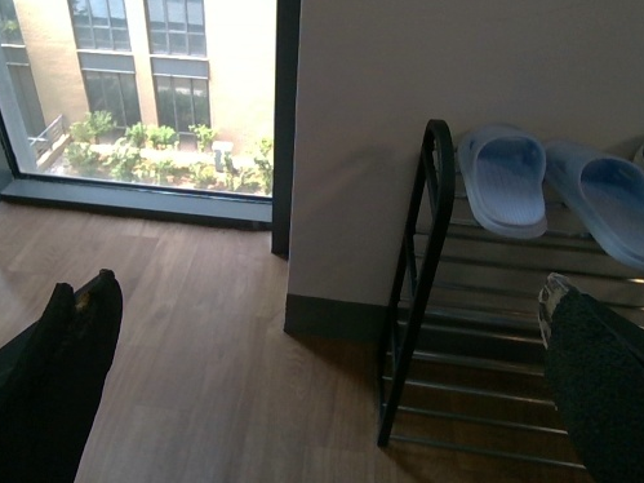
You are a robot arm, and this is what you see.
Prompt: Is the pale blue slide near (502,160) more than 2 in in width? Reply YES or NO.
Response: YES

